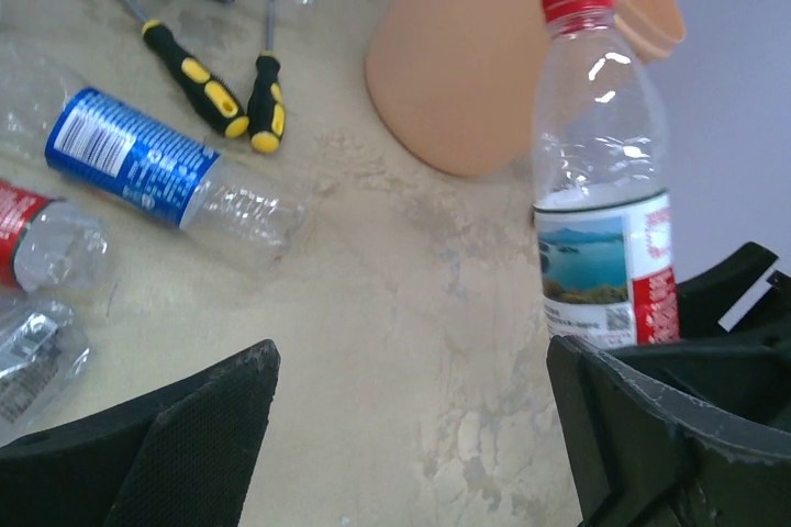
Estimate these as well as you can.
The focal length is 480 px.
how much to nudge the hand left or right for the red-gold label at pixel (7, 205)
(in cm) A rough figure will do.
Probably 19 centimetres to the left.
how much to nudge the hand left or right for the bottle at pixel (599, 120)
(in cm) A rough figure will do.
Probably 8 centimetres to the right.
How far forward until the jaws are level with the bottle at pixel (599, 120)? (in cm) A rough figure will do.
Approx. 11 centimetres.
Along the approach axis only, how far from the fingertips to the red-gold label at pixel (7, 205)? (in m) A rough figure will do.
0.08 metres along the approach axis.
